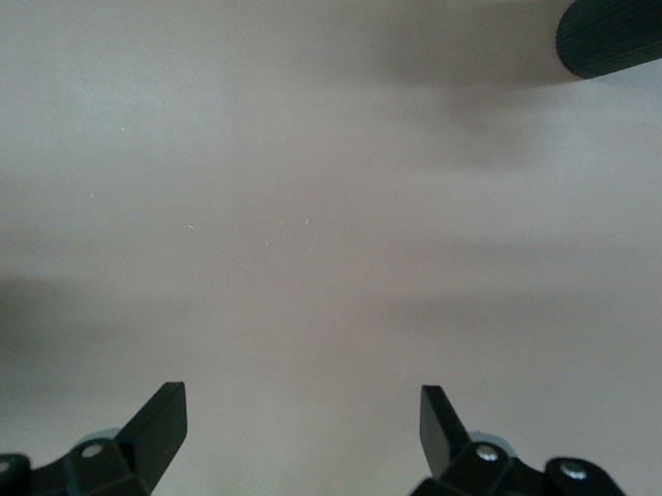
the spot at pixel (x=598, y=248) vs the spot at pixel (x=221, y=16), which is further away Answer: the spot at pixel (x=598, y=248)
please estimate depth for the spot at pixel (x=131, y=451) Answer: 4.4 inches
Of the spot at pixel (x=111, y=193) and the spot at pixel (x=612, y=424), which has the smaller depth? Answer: the spot at pixel (x=111, y=193)
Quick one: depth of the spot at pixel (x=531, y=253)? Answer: 21.2 inches
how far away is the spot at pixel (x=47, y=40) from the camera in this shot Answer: 18.4 inches
